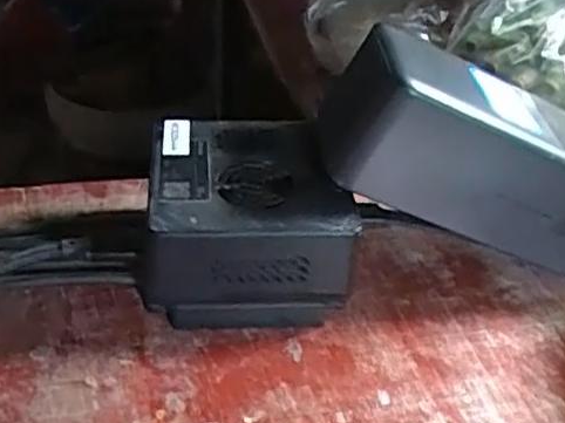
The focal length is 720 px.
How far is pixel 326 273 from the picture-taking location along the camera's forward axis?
26.4 cm

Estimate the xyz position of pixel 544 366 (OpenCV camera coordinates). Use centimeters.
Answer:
(9.8, 5.8, 27.4)

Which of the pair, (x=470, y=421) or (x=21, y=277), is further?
(x=21, y=277)

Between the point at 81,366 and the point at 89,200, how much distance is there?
95 mm

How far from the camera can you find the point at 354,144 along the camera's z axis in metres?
0.262

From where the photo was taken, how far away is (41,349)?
0.264 meters

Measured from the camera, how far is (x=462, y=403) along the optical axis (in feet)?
0.850

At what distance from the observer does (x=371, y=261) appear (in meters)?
0.310

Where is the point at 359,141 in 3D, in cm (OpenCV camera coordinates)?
(2.8, -2.6, 26.1)

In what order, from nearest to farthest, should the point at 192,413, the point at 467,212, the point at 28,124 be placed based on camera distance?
the point at 192,413
the point at 467,212
the point at 28,124

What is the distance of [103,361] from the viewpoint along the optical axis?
261 millimetres

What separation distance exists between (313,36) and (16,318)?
0.262 m

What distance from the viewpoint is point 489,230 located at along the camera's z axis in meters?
0.283

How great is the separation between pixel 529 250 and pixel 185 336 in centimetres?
13.9

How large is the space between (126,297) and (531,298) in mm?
166

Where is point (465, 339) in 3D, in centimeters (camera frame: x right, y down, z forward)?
(7.1, 4.9, 28.2)

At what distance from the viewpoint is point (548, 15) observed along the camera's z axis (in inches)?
14.28

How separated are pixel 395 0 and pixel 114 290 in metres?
0.263

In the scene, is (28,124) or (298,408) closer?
(298,408)

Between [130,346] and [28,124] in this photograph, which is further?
[28,124]

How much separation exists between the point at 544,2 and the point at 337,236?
20.0cm

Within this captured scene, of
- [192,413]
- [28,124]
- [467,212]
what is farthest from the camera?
[28,124]

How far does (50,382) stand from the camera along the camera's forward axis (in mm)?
254
